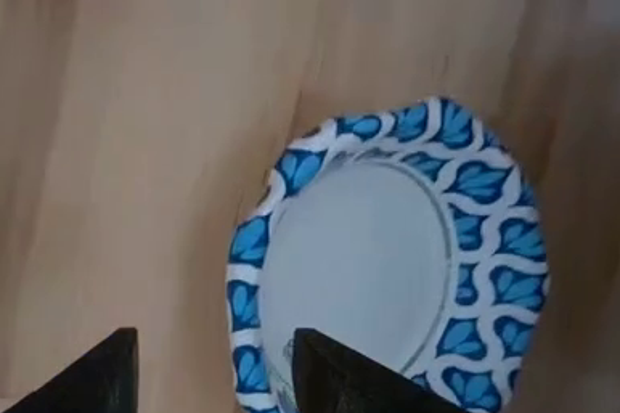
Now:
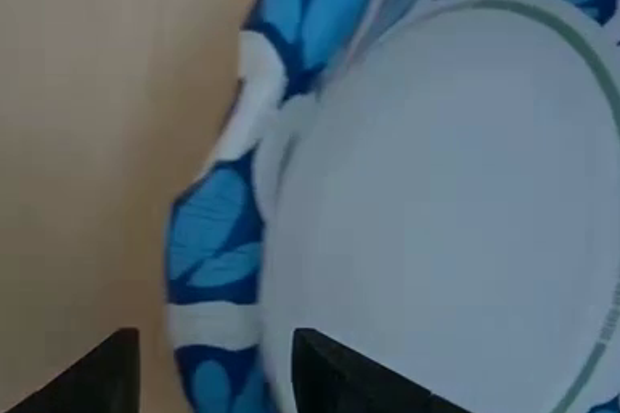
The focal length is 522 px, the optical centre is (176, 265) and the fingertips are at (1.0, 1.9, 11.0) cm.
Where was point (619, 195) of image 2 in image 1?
[438, 268]
